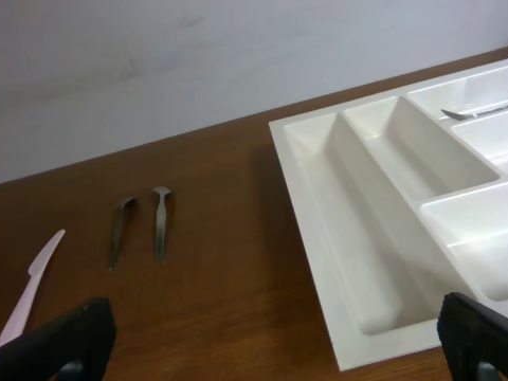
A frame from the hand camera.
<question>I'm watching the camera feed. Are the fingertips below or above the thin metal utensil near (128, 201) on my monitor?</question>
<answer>Below.</answer>
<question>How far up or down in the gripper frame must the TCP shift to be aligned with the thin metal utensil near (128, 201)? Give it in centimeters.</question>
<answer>Down: 14.8 centimeters.</answer>
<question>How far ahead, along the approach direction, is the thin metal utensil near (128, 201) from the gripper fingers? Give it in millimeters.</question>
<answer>Approx. 346 millimeters.</answer>
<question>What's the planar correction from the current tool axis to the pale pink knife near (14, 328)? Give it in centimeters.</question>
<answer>Left: 25.8 centimeters, down: 19.3 centimeters.</answer>
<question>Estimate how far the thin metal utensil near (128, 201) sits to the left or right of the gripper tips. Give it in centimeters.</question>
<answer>Left: 20.8 centimeters.</answer>
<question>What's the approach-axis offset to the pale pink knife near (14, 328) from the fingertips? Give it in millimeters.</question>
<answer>Approx. 166 millimeters.</answer>
